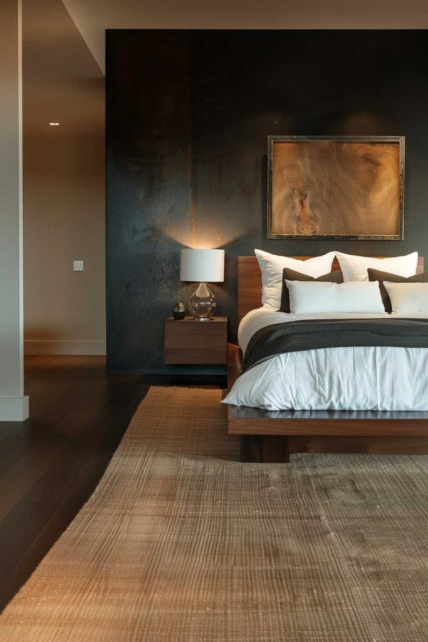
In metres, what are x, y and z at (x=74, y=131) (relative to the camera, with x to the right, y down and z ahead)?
(-1.62, -2.20, 7.89)

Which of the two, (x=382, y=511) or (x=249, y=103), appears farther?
(x=249, y=103)

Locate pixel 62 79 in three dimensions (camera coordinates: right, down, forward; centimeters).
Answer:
(-140, -223, 629)

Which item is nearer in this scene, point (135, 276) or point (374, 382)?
point (374, 382)

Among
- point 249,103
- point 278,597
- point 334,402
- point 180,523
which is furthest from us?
point 249,103

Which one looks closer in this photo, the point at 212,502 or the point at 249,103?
the point at 212,502

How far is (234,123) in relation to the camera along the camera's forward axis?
240 inches

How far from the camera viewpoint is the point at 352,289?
5.02 meters

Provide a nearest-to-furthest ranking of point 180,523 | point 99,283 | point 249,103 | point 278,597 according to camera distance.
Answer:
point 278,597 → point 180,523 → point 249,103 → point 99,283

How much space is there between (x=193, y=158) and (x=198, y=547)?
4.45 m

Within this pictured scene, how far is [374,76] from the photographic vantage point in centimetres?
605

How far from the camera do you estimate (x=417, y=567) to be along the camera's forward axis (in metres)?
2.12

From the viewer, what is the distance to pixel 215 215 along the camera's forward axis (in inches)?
243

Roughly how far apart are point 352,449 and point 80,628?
1.98 m

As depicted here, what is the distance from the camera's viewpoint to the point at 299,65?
6.06m

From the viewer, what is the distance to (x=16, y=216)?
4.20 meters

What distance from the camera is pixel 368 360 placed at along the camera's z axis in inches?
134

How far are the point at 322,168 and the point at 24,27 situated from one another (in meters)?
2.71

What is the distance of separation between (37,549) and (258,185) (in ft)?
14.7

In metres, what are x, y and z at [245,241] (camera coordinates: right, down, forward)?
(0.28, -0.72, 6.16)

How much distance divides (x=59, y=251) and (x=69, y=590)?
643 centimetres

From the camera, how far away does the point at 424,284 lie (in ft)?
16.4

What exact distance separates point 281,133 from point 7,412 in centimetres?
345
